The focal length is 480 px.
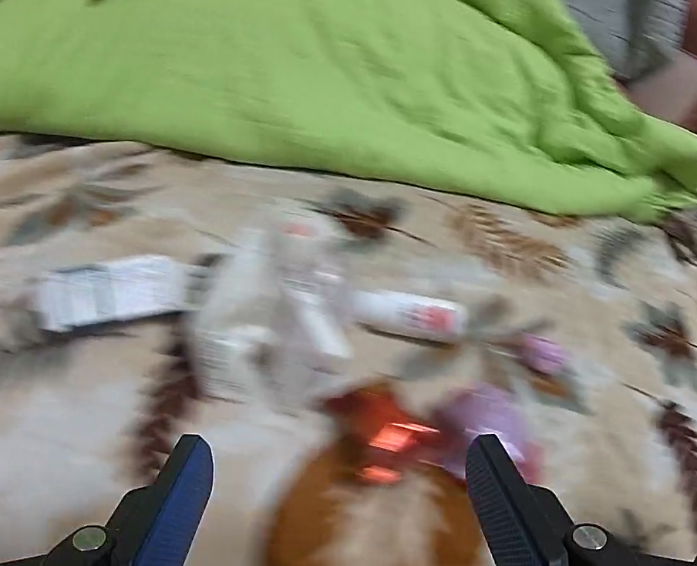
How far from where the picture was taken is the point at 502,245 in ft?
1.613

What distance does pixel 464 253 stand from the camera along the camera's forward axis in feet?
1.495

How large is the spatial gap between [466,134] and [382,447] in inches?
18.91

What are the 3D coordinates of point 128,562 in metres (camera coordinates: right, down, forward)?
(-0.038, 0.048, 0.065)

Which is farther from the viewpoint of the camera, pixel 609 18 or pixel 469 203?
pixel 609 18

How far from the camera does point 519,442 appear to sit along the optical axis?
246 mm

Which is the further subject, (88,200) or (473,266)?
(473,266)

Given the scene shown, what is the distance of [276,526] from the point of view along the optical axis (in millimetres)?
203

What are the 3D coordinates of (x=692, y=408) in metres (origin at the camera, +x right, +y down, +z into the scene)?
(0.321, 0.109, 0.344)

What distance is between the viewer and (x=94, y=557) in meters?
0.064

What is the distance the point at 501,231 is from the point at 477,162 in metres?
0.109

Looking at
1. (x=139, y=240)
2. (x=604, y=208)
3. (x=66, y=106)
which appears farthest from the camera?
(x=604, y=208)

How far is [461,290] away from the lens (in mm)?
402

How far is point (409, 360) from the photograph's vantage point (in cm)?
32.5

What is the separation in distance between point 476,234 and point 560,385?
0.207 m

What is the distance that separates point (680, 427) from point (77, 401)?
44.8 centimetres

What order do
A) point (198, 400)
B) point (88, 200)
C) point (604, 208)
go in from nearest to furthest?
point (198, 400)
point (88, 200)
point (604, 208)

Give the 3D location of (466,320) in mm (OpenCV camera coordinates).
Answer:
(94, 29, 373)

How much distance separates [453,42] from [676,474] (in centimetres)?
61.0

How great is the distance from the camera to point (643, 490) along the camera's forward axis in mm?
261

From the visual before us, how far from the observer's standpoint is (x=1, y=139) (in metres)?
0.417

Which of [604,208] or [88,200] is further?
[604,208]

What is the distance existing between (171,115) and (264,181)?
5.02 inches
